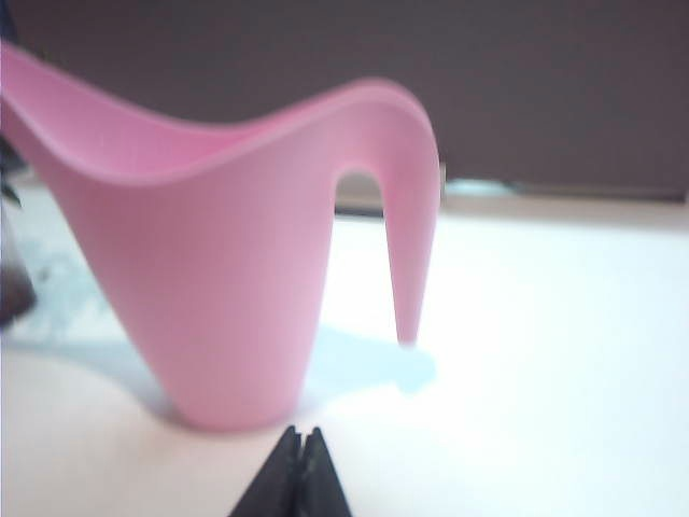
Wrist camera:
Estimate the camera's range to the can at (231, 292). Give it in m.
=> 0.253 m
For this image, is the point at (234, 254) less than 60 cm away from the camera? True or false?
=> true
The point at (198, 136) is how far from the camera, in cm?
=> 33.5 cm
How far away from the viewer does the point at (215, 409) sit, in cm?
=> 31.1 cm
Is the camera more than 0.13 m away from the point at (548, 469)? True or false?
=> true
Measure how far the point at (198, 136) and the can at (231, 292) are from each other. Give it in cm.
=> 13.6 cm
